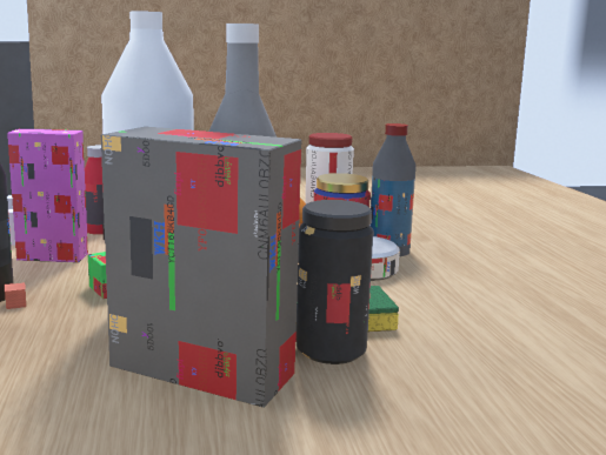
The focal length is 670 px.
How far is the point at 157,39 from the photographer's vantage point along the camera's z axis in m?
0.617

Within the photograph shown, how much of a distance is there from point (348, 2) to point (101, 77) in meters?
0.565

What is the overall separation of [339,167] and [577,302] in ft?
1.255

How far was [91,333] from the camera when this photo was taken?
2.166ft

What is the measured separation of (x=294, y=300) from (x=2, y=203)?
1.167ft

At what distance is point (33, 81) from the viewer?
4.525ft

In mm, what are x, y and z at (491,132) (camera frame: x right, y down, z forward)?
(448, -228, 1618)

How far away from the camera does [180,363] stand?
1.850ft

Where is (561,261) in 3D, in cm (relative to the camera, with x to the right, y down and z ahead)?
(35.1, 4.6, 93.7)

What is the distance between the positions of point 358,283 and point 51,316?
0.330 metres

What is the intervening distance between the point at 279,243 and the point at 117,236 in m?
0.142

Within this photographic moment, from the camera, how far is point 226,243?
20.41 inches

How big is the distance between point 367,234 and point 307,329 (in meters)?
0.103

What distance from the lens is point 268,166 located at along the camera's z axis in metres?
0.488

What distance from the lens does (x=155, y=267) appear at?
0.550 m

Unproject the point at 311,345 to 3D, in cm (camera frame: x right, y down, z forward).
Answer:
(0.7, 10.6, 61.5)

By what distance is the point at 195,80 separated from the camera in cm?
144.7

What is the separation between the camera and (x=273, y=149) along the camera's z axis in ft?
1.616
